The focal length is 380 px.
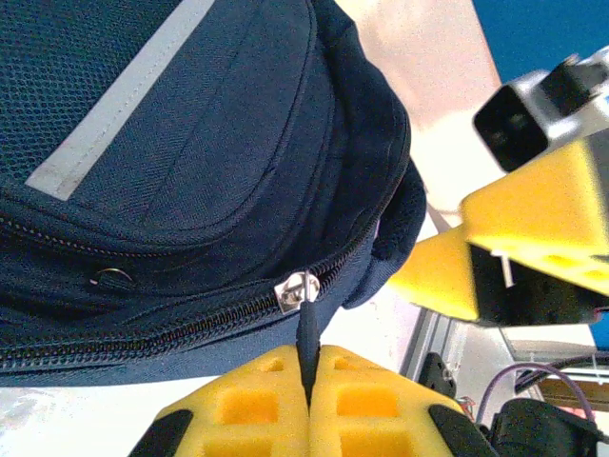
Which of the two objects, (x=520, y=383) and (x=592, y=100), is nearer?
(x=592, y=100)

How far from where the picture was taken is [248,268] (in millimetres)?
194

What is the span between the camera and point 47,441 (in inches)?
6.56

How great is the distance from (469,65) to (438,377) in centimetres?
36.6

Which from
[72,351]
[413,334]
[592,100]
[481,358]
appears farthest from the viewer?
[481,358]

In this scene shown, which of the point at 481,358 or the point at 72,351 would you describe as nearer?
the point at 72,351

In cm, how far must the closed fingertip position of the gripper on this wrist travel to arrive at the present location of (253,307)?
3.6

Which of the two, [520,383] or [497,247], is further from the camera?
[520,383]

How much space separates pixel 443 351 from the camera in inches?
18.57

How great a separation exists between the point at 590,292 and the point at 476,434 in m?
0.156

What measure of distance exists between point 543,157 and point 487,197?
0.76 inches

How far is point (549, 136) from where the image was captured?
184mm

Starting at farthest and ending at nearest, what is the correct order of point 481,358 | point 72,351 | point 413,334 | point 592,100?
1. point 481,358
2. point 413,334
3. point 592,100
4. point 72,351

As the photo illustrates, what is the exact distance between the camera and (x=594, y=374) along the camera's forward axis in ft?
1.910

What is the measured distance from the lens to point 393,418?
61 millimetres

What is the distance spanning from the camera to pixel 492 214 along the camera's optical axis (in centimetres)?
11.9

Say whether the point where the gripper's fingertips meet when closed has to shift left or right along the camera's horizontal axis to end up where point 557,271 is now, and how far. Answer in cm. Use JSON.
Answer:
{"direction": "right", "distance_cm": 8.1}

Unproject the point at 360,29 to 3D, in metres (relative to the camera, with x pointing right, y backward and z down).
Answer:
(0.068, -0.461, -0.246)

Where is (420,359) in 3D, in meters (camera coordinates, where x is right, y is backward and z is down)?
(0.131, -0.425, 0.150)

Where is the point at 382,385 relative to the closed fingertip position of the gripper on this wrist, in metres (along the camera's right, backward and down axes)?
(0.013, 0.022, -0.005)

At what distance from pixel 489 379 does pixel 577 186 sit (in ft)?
1.887

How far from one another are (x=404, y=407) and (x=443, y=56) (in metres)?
0.467

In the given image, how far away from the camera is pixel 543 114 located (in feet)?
0.607

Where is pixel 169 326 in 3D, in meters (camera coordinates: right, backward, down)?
(-0.042, -0.116, 0.031)

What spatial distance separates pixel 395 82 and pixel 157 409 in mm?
448

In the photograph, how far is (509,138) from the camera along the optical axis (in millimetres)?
206

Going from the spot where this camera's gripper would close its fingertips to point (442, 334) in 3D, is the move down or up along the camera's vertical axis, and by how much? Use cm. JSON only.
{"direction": "down", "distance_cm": 10.1}
